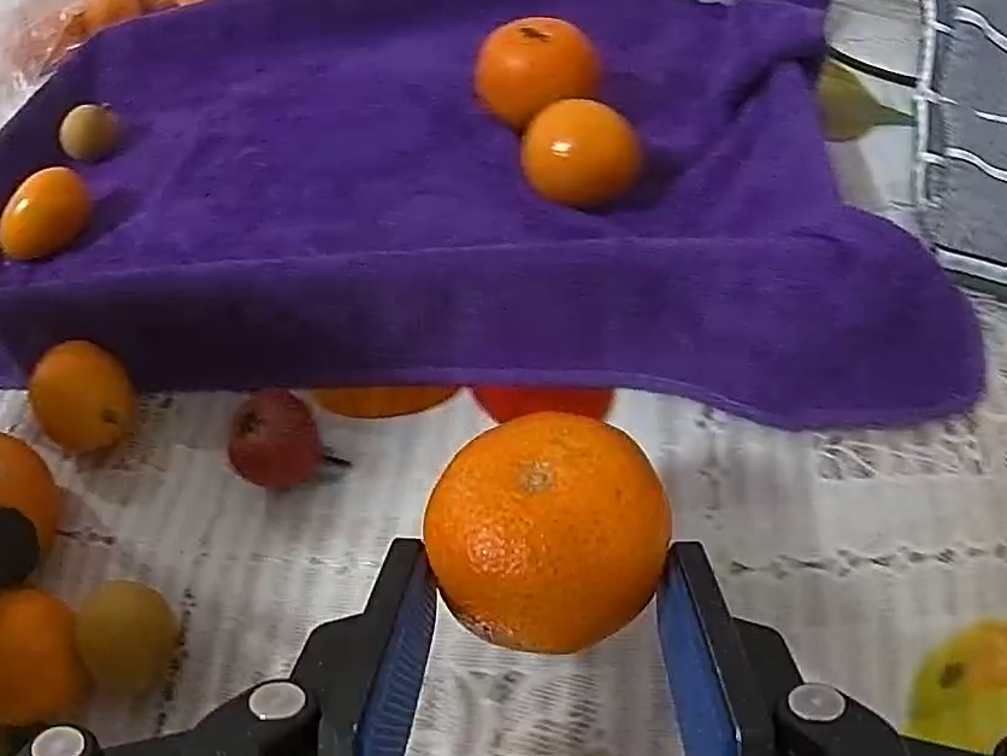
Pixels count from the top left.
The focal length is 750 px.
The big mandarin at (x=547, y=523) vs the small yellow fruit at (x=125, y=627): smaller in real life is the small yellow fruit.
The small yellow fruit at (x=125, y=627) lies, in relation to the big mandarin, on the left side of it in the image.
